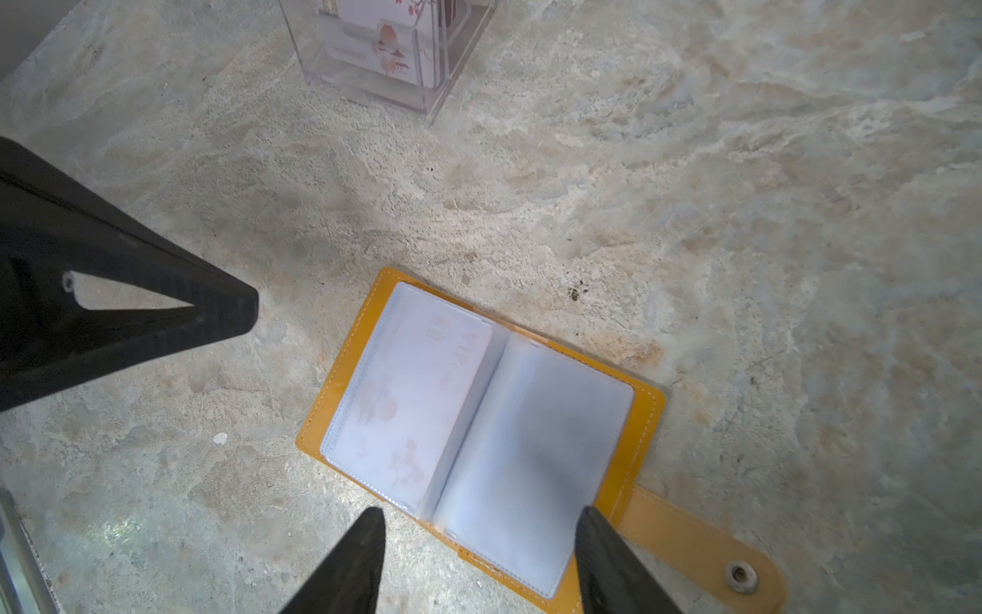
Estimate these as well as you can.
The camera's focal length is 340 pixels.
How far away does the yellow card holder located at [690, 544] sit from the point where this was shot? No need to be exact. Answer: 0.14 m
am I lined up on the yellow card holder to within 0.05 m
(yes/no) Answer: no
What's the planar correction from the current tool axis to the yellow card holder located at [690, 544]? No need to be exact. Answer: right by 0.09 m, then down by 0.05 m
